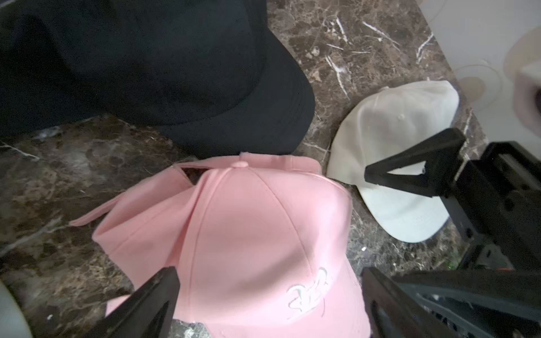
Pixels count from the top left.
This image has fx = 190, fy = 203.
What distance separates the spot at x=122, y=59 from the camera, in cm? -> 10.9 centimeters
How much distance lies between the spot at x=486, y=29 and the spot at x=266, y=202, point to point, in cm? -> 58.1 centimeters
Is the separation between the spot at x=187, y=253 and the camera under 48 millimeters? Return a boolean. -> false
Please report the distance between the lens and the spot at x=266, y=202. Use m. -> 0.121 meters
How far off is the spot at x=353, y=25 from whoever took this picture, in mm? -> 309 millimeters
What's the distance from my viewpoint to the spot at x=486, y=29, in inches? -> 14.9 inches
